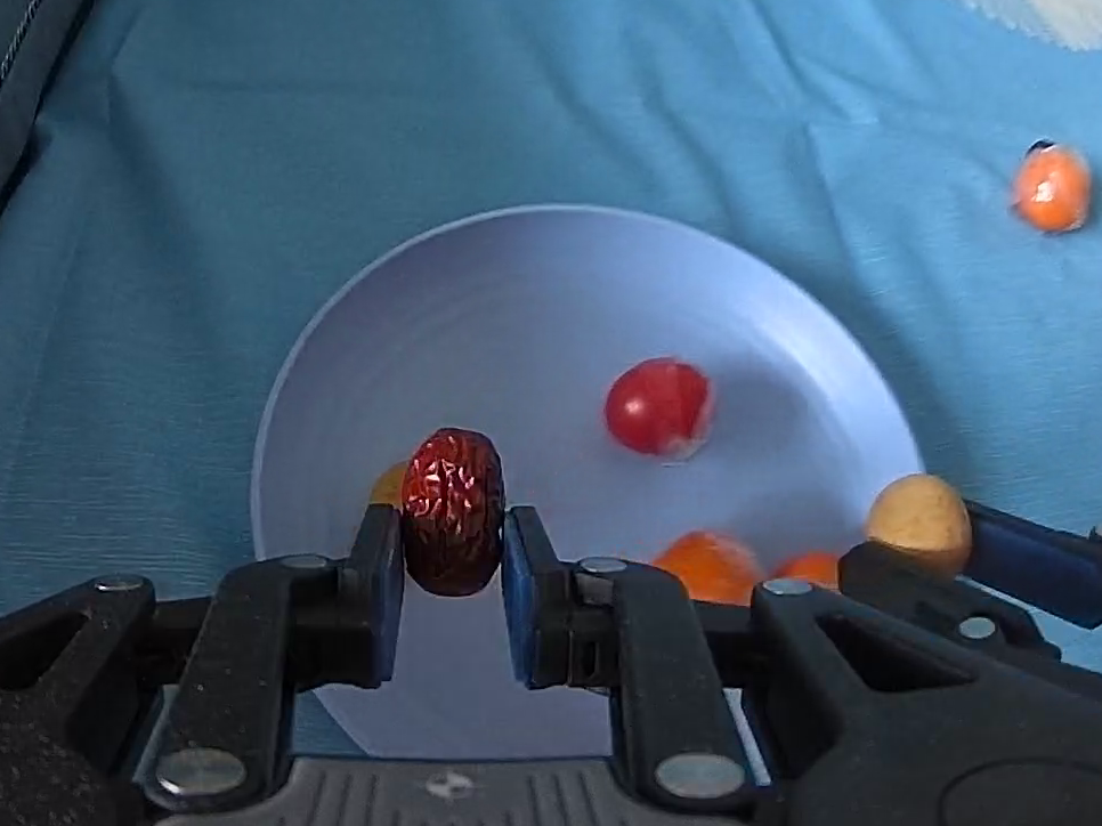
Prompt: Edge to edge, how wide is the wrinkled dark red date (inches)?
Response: 0.7

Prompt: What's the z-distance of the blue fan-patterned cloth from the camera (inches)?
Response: 16.1

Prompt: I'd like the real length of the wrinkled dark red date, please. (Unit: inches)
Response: 1.2

